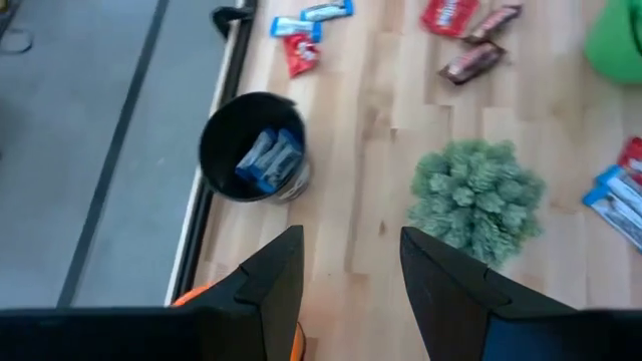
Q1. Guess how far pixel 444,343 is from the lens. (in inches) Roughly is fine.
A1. It's about 3 inches away.

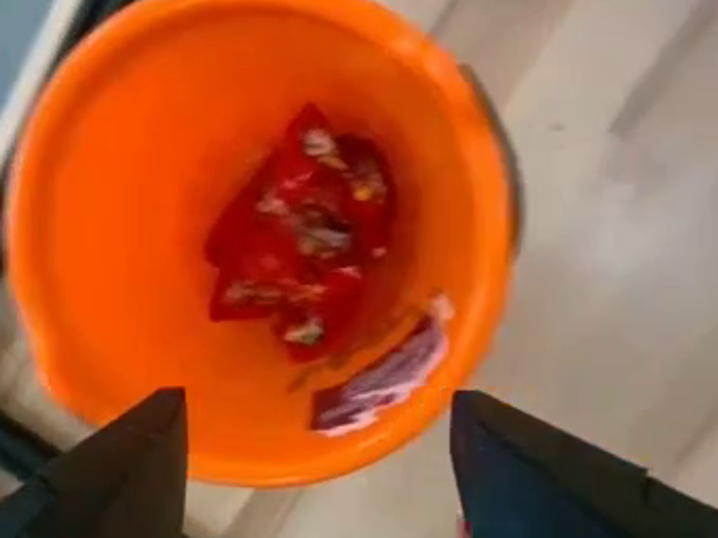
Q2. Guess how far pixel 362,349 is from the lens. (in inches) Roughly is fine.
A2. It's about 11 inches away.

